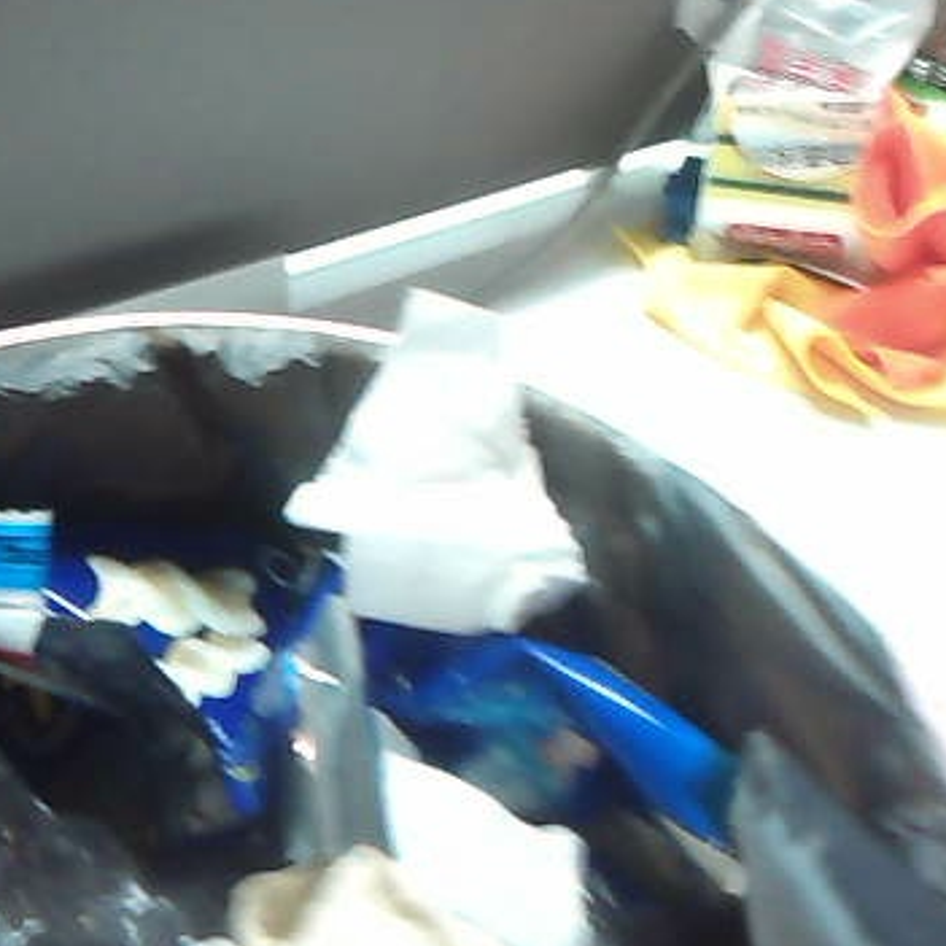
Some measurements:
how far is the trash can away from the gripper tips
Answer in millimeters. Tell me briefly. 180 mm away.
